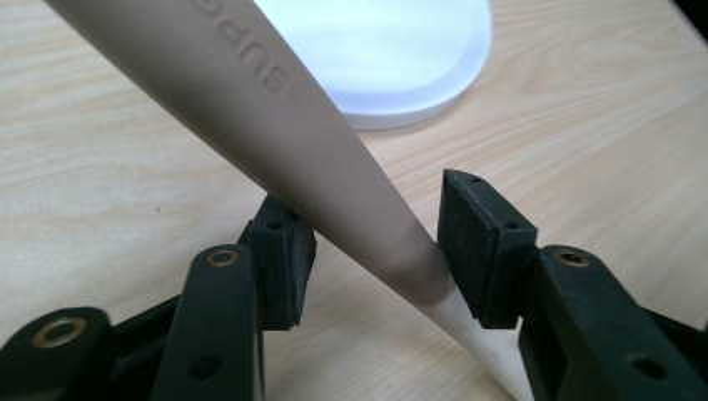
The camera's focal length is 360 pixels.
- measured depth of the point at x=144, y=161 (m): 0.13
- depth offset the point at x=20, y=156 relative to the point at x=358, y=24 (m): -0.06
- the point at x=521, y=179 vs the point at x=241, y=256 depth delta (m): 0.12
